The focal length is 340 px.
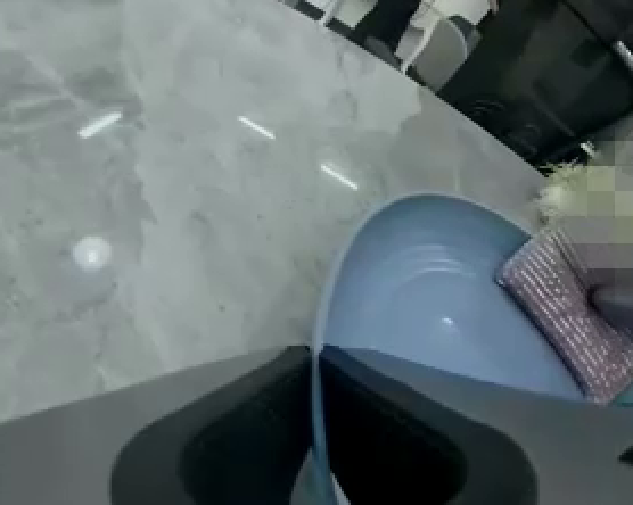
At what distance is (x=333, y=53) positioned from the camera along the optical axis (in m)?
0.375

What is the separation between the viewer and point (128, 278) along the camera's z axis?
122mm

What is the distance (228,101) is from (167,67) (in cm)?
5.2

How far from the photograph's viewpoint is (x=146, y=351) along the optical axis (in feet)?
0.367

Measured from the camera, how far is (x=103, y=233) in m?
0.125

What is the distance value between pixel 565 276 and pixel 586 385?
7.4cm

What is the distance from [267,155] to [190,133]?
4.8 cm

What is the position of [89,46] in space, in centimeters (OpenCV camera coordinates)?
(-15.4, -13.2, 17.7)

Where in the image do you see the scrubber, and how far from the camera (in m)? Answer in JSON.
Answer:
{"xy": [570, 308], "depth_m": 0.207}

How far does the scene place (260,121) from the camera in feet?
0.720

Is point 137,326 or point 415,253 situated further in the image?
point 415,253

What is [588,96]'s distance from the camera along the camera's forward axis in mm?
606

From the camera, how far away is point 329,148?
9.38 inches

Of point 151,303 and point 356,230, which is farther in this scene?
point 356,230

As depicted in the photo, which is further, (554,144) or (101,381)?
(554,144)

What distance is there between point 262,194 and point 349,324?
0.081 metres

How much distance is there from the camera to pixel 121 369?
0.105 meters

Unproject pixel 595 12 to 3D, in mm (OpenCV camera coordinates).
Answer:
(541, -425, 442)
